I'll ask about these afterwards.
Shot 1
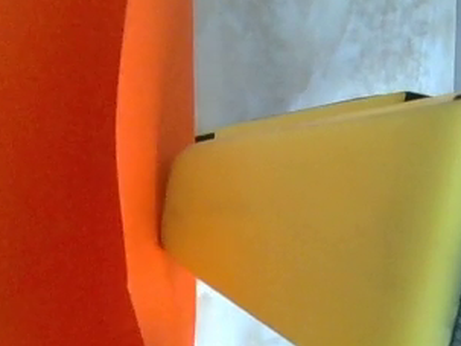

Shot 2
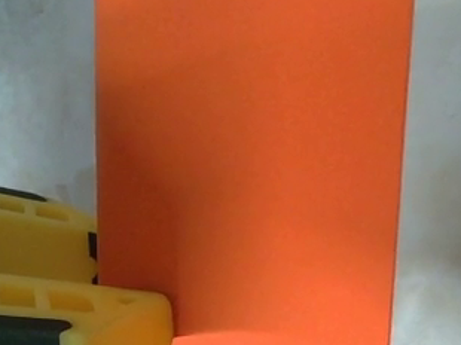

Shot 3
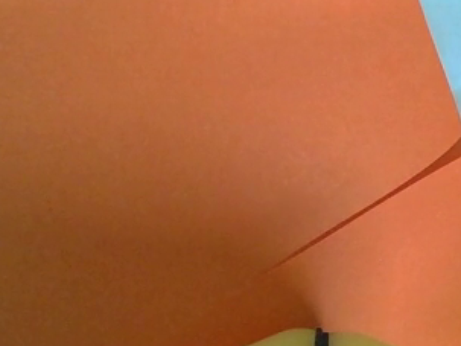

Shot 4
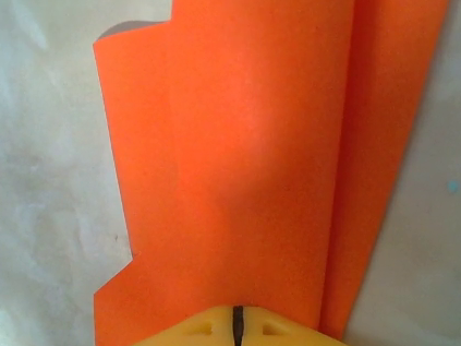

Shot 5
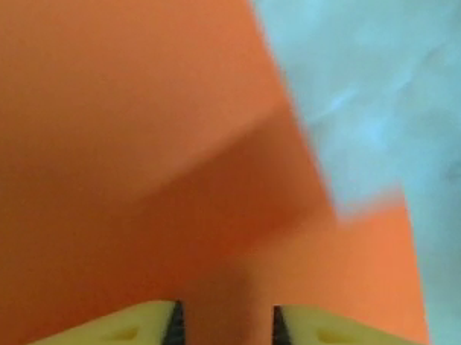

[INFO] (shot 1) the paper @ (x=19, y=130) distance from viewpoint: 95 mm
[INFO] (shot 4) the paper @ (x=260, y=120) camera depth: 74 mm
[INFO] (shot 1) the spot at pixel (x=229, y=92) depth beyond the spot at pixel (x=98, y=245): 48 mm
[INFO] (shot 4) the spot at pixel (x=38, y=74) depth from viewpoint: 122 mm
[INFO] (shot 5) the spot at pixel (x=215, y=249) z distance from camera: 116 mm
